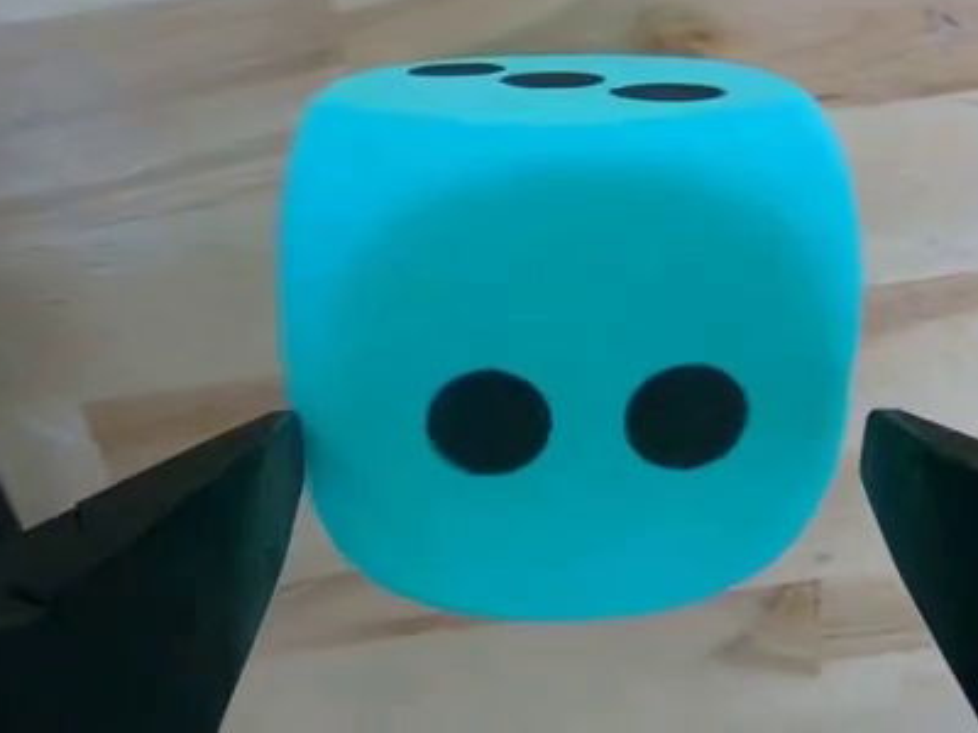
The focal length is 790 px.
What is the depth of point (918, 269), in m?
0.185
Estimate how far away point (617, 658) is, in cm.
23.2
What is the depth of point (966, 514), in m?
0.085
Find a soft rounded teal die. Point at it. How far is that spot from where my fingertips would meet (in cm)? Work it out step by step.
Where the fingertips would meet: pixel (589, 438), depth ≈ 11.0 cm
Soft rounded teal die: pixel (568, 331), depth ≈ 9.3 cm
Forward = object depth - fingertip depth = 9.3 - 11.0 = -1.7 cm
Right of the fingertips ≈ -0.4 cm
Down from the fingertips ≈ -1.5 cm
Straight-line distance = √(forward² + right² + down²) = √((-1.7)² + (-0.4)² + (-1.5)²) = 2.3 cm
